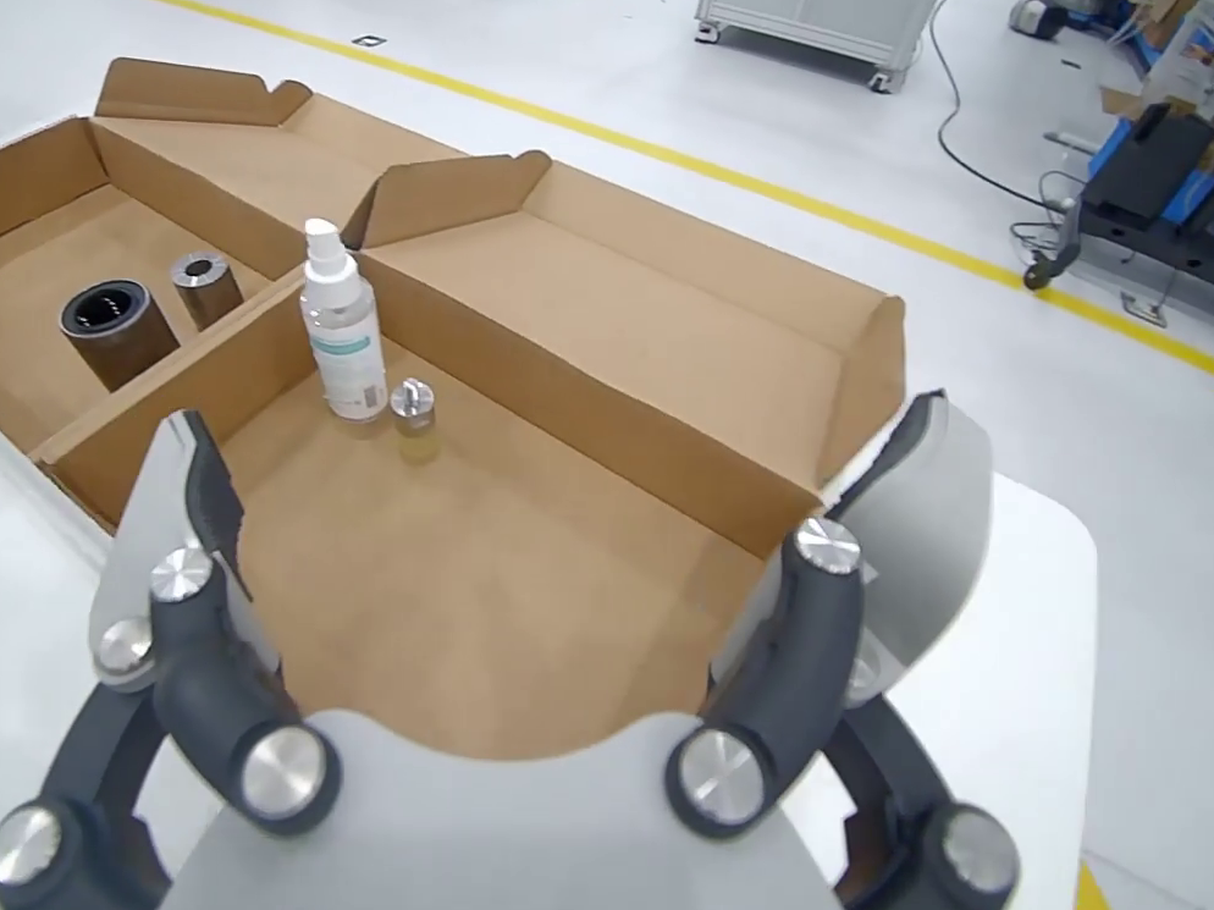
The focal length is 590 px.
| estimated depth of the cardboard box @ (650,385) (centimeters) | 33 |
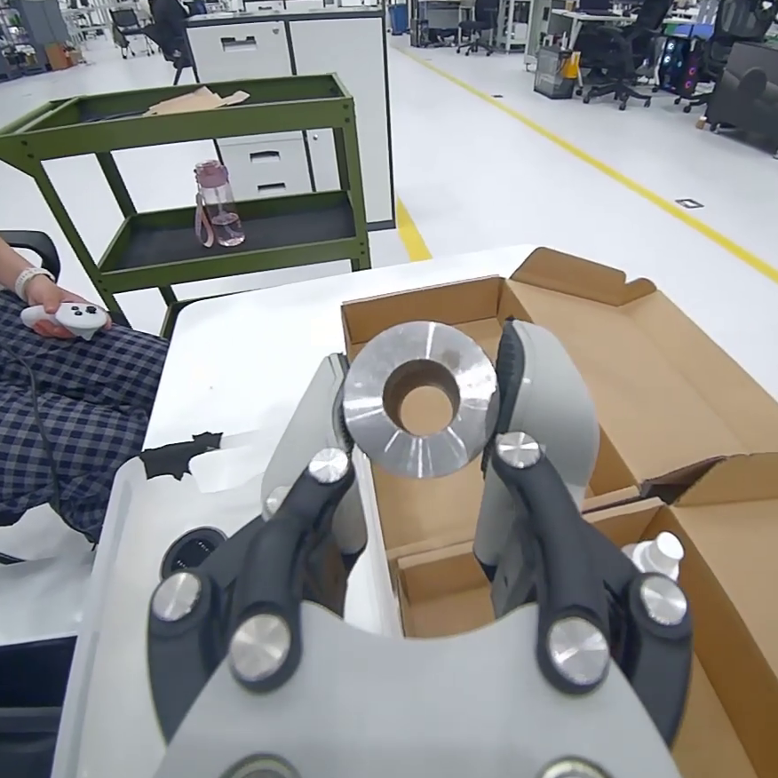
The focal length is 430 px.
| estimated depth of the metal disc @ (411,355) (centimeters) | 11 |
